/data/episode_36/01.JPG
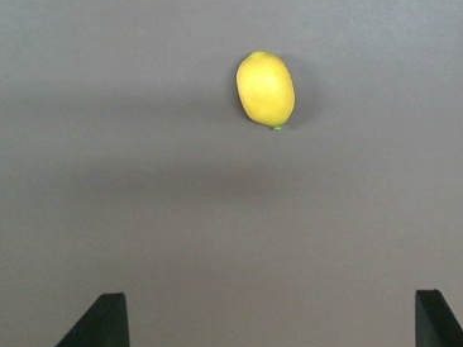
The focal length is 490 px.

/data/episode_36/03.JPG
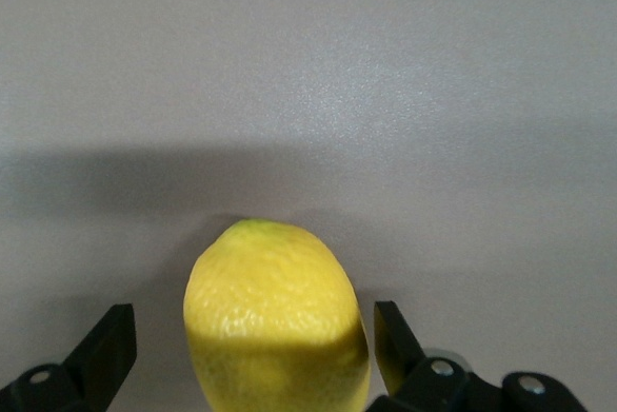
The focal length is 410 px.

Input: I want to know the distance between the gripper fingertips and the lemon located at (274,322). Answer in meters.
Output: 0.040
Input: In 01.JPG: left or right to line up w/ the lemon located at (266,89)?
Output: left
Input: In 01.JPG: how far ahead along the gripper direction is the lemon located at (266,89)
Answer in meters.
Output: 0.378
